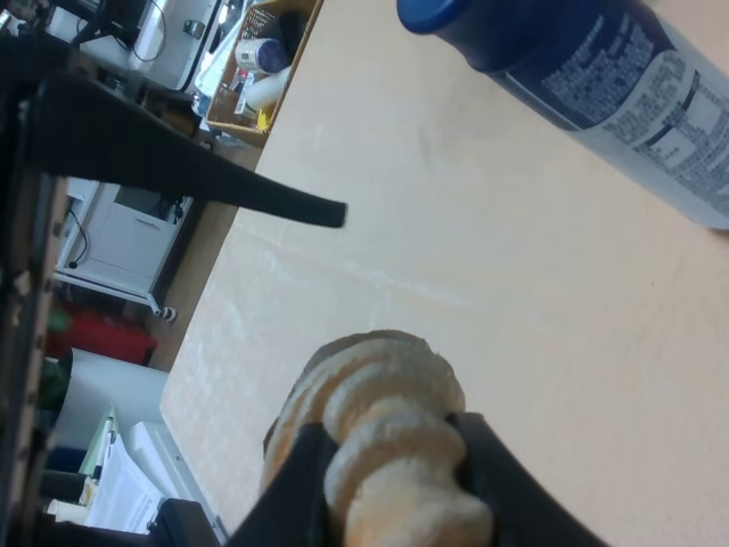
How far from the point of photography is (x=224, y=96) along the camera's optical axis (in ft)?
3.393

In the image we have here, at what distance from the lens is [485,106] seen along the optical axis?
1.378ft

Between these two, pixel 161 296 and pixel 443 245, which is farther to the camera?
pixel 161 296

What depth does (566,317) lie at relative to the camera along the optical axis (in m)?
0.332

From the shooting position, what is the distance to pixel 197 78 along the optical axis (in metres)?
1.246

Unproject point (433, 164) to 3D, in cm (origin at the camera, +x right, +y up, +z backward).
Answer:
(4.2, 7.0, -44.0)

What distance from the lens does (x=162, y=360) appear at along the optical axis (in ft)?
5.639

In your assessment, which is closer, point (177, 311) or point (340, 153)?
point (340, 153)

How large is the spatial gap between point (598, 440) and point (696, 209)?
0.108 meters

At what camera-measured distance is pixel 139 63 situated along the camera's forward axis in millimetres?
1895

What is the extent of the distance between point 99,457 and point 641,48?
3.509 ft

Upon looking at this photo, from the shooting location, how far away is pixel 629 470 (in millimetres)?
288

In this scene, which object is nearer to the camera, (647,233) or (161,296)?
(647,233)

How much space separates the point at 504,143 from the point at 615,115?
195mm

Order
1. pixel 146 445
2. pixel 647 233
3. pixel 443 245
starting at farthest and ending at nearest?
pixel 146 445, pixel 443 245, pixel 647 233

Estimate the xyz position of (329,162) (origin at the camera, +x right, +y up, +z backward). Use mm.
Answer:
(-29, 86, -532)

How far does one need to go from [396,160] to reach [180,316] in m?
1.356

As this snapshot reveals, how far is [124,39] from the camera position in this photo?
1.901m

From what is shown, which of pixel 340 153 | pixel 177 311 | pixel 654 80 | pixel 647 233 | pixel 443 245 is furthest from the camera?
pixel 177 311

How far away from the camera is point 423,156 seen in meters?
0.450

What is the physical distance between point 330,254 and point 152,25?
1615 millimetres

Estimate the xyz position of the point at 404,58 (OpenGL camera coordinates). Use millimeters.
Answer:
(27, 155, -502)

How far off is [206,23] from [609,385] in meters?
1.855
